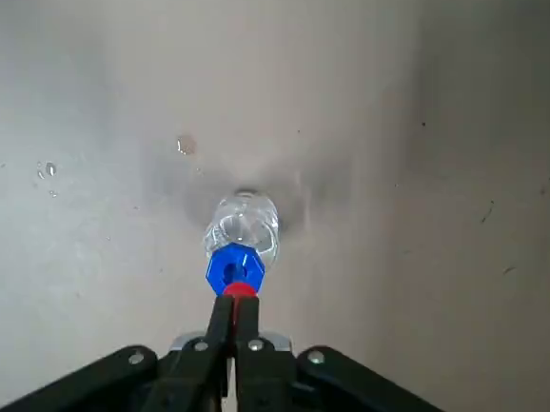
Query: In the wrist-mounted camera's frame, is an up or a down shift needed to point at the dropper bottle at (244,225)?
Result: Up.
